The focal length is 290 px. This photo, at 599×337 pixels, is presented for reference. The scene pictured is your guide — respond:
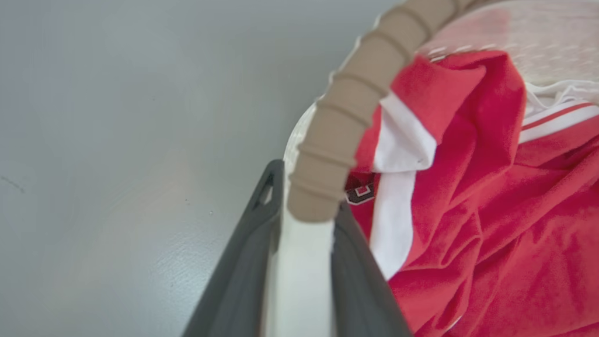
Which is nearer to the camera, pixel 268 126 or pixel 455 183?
pixel 455 183

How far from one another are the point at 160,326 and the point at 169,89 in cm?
16.2

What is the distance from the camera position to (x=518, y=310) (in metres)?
0.179

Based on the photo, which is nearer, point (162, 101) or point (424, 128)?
point (424, 128)

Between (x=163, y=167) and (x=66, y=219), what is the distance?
6.8cm

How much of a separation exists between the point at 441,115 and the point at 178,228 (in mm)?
167

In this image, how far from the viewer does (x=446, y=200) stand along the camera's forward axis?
12.5cm

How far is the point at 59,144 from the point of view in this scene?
16.3 centimetres

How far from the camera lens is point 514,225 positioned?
165 mm

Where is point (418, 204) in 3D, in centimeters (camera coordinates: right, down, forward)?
(5.0, 1.5, 12.4)

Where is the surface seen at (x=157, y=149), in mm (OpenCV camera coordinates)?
(-90, -12, 176)

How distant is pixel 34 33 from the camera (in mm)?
149

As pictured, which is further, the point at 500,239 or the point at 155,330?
the point at 155,330

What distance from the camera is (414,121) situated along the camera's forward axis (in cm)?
9.4

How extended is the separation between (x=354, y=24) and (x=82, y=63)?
0.174m

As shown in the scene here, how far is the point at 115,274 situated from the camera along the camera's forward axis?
18.3cm

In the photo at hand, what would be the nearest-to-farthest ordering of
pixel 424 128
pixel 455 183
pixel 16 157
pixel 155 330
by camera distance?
pixel 424 128
pixel 455 183
pixel 16 157
pixel 155 330

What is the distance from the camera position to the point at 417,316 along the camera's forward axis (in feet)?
0.482

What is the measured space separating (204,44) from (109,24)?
56 mm

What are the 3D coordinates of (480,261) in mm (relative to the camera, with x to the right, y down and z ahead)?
(105, 54, 172)

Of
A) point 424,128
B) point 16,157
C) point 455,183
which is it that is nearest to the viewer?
point 424,128

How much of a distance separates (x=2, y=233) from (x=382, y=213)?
8.75 inches

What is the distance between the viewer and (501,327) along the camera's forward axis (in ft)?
0.590
